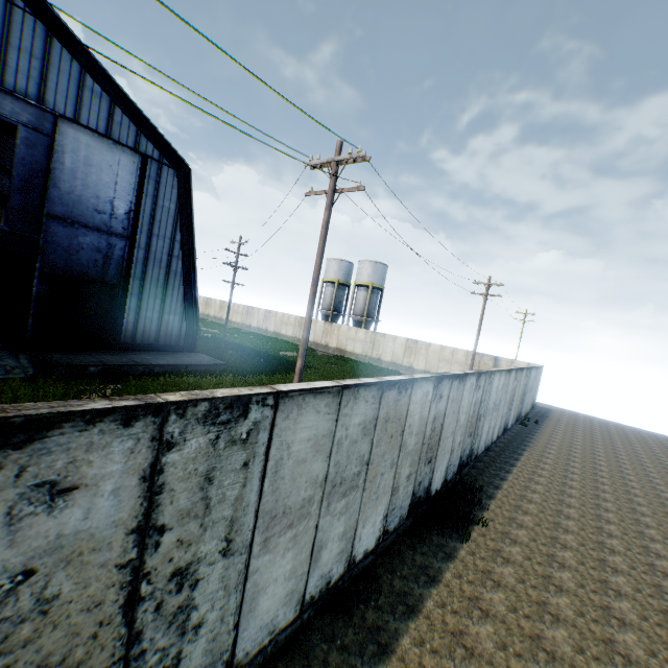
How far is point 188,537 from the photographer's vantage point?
3.06 metres

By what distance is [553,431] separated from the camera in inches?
835

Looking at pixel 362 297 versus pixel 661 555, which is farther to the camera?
pixel 362 297

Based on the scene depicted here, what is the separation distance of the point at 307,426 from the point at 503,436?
53.2 feet

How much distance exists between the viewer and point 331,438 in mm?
4625

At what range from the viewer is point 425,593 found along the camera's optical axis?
6152mm

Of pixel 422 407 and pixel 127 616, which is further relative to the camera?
pixel 422 407

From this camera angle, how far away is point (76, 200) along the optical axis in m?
15.9

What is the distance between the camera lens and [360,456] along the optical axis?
539cm

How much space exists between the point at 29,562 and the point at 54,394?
12.2 meters

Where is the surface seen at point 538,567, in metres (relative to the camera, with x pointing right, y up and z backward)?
(4.58, -5.24, -7.50)

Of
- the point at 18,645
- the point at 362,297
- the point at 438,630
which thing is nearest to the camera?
the point at 18,645

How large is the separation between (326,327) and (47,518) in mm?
38389

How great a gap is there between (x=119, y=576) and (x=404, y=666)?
444 cm

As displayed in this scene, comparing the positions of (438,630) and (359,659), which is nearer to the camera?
(359,659)

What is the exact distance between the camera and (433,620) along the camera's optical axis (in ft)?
18.4

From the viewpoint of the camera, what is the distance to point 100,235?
16.9m

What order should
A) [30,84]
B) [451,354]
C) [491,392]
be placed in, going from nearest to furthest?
[491,392] < [30,84] < [451,354]

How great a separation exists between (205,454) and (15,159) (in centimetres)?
1835

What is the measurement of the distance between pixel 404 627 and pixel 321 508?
8.71 feet

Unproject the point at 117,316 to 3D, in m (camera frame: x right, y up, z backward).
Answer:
(-11.75, 0.93, -18.12)

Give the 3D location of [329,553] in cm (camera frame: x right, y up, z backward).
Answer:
(-7, -339, -516)

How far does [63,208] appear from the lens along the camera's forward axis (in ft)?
51.0
